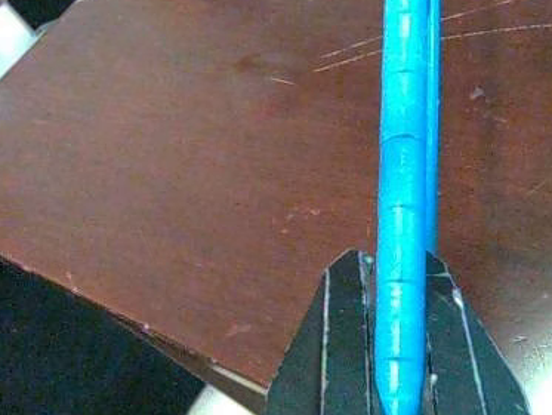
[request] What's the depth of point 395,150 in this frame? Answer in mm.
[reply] 97 millimetres.
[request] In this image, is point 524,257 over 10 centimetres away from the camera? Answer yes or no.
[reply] Yes.
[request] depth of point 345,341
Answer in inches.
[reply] 3.3 inches.
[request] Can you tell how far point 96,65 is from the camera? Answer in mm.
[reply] 363 millimetres.
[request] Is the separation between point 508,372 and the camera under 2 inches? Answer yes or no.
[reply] No.
